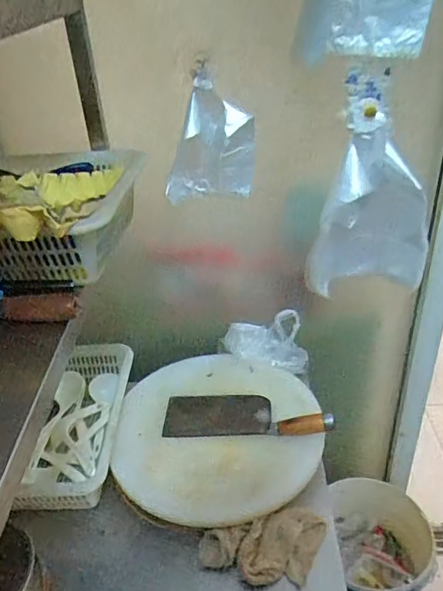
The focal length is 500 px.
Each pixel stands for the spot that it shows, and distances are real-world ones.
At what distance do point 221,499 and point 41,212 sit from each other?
0.52m

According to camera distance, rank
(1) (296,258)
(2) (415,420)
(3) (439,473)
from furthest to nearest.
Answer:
(3) (439,473) > (2) (415,420) > (1) (296,258)

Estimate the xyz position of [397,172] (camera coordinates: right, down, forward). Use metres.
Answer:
(0.283, -0.198, 0.828)

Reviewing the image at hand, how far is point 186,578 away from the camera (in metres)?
0.71

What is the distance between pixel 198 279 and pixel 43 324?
1.933 ft

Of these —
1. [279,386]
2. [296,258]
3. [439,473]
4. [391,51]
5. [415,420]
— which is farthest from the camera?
[439,473]

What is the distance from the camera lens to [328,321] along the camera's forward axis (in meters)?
1.13

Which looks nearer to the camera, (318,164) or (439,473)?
(318,164)

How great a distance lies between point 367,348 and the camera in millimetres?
1174

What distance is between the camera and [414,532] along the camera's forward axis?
1237 mm

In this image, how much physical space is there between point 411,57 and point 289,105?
197 millimetres

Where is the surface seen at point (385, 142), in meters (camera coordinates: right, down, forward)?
(0.263, -0.245, 0.824)

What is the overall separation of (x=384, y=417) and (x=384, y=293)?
0.38m

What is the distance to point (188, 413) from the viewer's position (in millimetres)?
907

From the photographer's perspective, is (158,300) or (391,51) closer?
(391,51)

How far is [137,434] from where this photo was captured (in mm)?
901

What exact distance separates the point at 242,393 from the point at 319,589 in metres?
0.36

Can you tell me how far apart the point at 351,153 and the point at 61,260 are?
49.6 centimetres

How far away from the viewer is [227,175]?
911 mm

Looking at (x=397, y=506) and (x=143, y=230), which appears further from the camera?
(x=397, y=506)

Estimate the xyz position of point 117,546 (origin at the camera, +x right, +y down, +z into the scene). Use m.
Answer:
(-0.163, 0.394, 0.757)

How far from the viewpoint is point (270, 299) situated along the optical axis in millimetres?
1175

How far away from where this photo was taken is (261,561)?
70.7 cm
